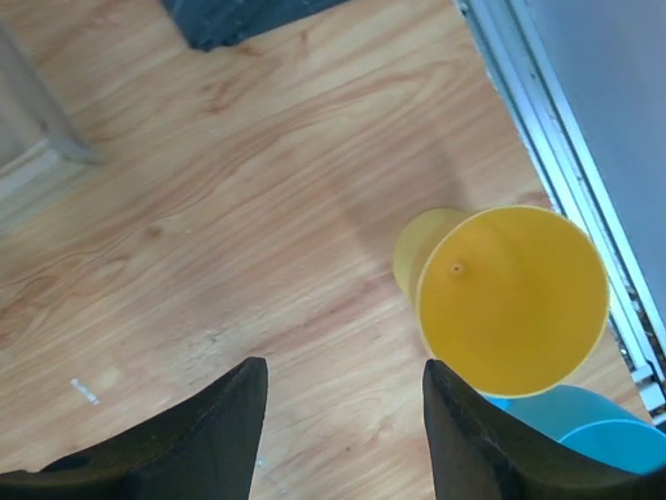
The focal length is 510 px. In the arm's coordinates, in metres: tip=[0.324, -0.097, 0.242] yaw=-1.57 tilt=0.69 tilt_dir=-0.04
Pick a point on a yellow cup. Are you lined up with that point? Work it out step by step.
Yellow cup: pixel (534, 311)
Where the gripper would land if it went straight down: (344, 280)
Offset right in the image ≈ 0.095 m
Offset up in the image ≈ 0.000 m
Image right, in the arm's axes = (cos(yaw), sin(yaw)) = (cos(-1.57), sin(-1.57)) = (0.001, -1.000)
Image up, in the arm's axes = (-sin(yaw), cos(yaw)) = (1.000, 0.001)
Move = offset right * image right + offset up * image up = 0.095 * (0.001, -1.000) + 0.000 * (1.000, 0.001) = (0.000, -0.095) m
Goal = tip + move = (0.324, -0.097) + (0.000, -0.095) = (0.324, -0.192) m
Length of the move = sqrt(0.000^2 + (-0.095)^2) = 0.095 m
Lined up (within 0.02 m)? 0.095 >= 0.02, so no
